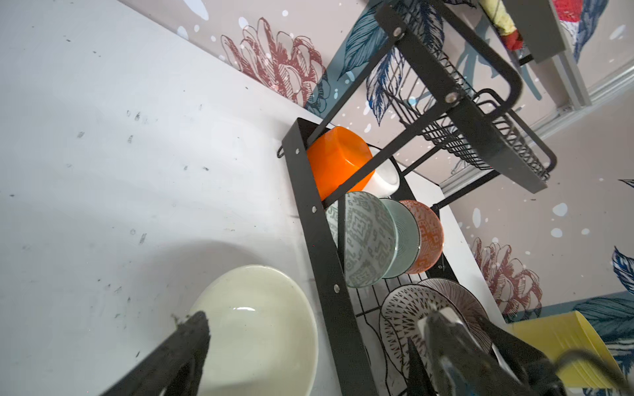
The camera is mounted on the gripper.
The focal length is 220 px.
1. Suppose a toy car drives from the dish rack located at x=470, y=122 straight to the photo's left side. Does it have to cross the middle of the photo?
yes
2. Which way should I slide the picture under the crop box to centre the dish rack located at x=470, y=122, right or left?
left
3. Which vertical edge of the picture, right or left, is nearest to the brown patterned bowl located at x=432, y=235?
right
